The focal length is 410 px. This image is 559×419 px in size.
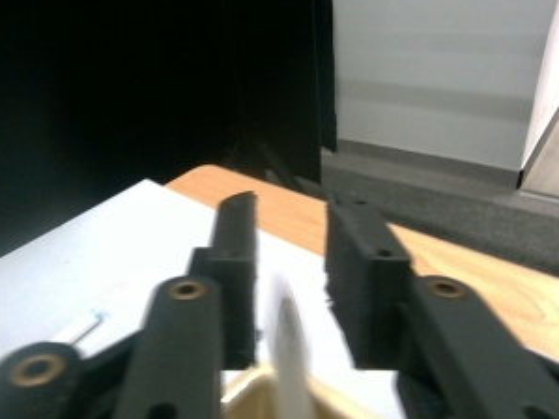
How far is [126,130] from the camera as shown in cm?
106.9

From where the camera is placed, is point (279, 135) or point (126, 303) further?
point (279, 135)

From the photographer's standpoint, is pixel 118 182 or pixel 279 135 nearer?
pixel 118 182

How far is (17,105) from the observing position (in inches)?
31.95

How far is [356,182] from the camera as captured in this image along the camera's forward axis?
66.65 inches

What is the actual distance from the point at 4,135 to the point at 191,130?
563 mm

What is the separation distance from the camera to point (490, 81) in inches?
55.30

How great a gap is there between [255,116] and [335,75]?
53.1 centimetres

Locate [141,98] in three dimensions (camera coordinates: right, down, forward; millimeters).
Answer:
(-379, -305, 1085)

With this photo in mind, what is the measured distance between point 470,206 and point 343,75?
2.398 ft

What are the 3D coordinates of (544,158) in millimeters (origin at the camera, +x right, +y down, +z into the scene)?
(1064, -208, 1687)

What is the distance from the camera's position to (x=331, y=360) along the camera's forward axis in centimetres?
27.6

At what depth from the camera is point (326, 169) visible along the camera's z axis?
1.81 metres

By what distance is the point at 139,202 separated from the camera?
1.577ft

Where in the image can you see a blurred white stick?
(290, 346)

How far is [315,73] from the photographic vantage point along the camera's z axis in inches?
48.41

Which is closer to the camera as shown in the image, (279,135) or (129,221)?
(129,221)

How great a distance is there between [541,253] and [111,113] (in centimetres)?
128.8
